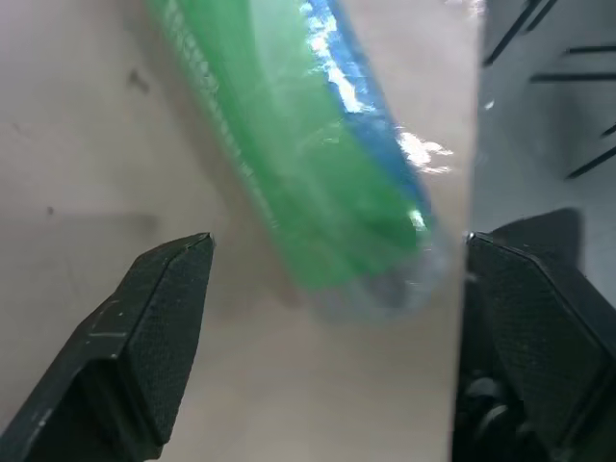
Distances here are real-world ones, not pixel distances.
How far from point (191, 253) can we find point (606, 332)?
0.077m

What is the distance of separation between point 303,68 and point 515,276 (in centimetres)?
7.0

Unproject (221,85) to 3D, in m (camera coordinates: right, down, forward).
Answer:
(-0.023, -0.040, 0.102)

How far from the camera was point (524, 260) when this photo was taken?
0.256ft

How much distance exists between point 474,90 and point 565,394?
16.9 cm

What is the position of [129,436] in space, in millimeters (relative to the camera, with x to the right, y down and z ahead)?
(-30, 34, 63)

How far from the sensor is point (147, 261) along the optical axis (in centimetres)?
7.5

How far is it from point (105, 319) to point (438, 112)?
168mm

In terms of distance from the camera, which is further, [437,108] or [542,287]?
[437,108]

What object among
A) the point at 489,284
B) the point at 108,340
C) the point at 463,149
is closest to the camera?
the point at 108,340

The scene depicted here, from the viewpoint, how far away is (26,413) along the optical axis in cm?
5.2

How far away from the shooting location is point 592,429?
62 mm

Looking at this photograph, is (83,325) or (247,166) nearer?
(83,325)

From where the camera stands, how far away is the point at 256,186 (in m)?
0.107

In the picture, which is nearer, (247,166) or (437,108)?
(247,166)

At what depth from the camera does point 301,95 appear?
0.320 feet

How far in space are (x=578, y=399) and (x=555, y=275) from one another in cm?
2.2

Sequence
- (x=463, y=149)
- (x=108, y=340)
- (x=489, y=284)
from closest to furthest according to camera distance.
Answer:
(x=108, y=340) → (x=489, y=284) → (x=463, y=149)

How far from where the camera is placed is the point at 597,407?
0.061 meters

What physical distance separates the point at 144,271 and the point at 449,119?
6.31 inches

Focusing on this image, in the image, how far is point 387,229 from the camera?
10.6 cm

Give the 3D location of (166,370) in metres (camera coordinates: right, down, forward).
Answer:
(-0.026, 0.025, 0.070)

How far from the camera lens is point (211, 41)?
0.098 metres
